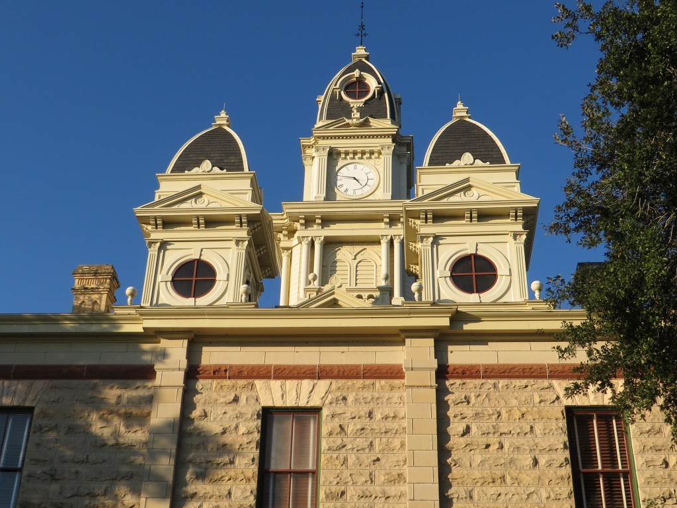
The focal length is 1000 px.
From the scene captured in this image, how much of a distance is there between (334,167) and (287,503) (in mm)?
20196

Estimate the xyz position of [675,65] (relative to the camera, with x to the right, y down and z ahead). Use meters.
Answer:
(5.53, -3.10, 16.53)

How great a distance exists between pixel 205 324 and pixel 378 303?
8.22m

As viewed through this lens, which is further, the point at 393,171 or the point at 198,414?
the point at 393,171

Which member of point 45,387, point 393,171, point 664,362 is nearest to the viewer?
point 664,362

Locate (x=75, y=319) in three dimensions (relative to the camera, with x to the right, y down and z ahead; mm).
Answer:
(-4981, 1244, 18690)

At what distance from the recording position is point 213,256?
99.4ft

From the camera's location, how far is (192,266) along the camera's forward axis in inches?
1186

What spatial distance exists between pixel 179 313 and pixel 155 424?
7.06ft

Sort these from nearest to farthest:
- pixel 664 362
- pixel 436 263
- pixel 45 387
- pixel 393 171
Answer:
pixel 664 362 → pixel 45 387 → pixel 436 263 → pixel 393 171

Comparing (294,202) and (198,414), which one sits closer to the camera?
(198,414)

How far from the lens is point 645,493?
16530mm

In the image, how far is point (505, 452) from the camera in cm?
1701

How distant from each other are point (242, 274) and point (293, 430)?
41.5ft

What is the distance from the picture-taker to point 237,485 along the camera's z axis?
55.3 ft

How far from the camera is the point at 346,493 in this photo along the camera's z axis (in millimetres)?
16714

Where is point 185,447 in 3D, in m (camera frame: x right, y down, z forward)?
(-2.67, 3.38, 17.32)

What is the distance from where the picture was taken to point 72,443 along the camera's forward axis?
1743cm

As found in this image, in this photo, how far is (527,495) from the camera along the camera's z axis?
16551 mm

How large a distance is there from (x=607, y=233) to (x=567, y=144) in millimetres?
1927

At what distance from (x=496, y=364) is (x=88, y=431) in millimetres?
7397

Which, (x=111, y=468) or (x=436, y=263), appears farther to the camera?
(x=436, y=263)

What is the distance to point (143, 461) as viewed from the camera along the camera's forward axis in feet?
56.4
